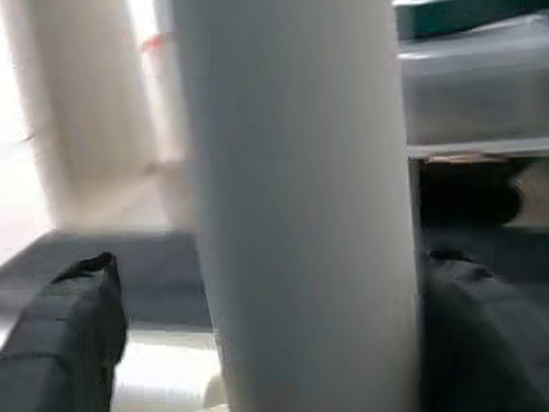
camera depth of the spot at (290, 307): 2.9 inches.
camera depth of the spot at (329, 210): 2.8 inches.
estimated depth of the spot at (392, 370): 3.1 inches.
